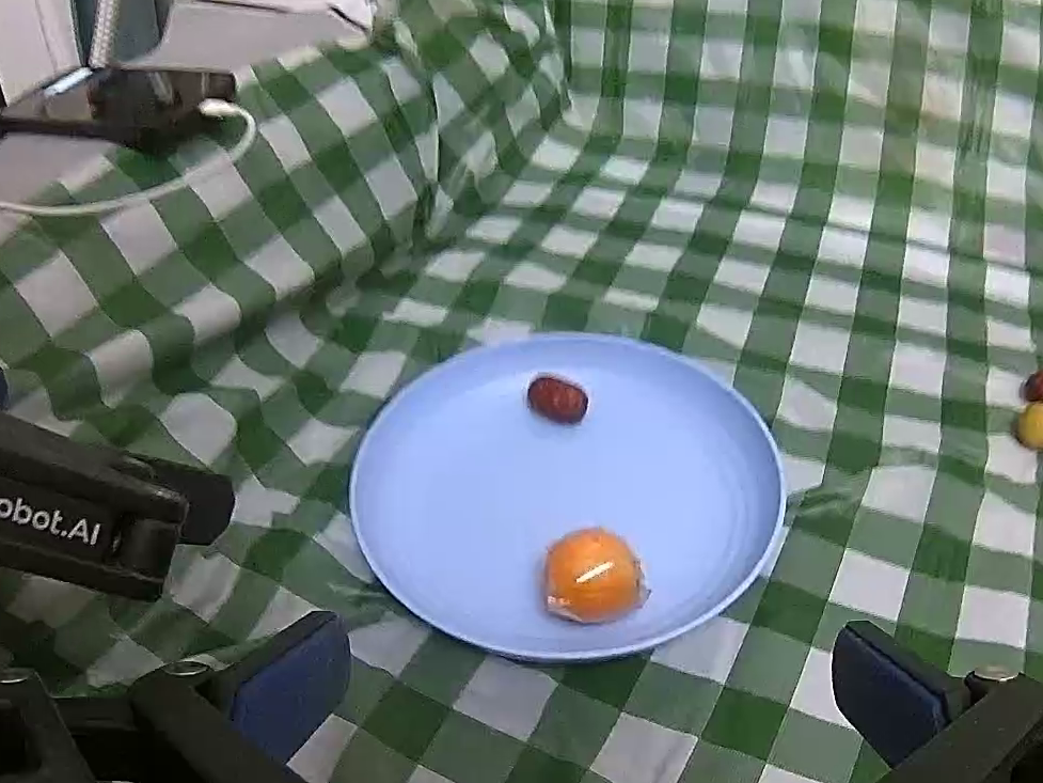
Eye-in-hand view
Operator: Filling the blank in 'the brown date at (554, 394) is to the ___ of the phone', which word makes it true, right or left?
Robot: Right
Operator: When the phone is pulled away from the brown date, which side of the phone goes first, right or left?
Robot: Left
Operator: With y measured downward from the top of the image, whose center has the lower y number, the phone or the brown date?
Robot: The phone
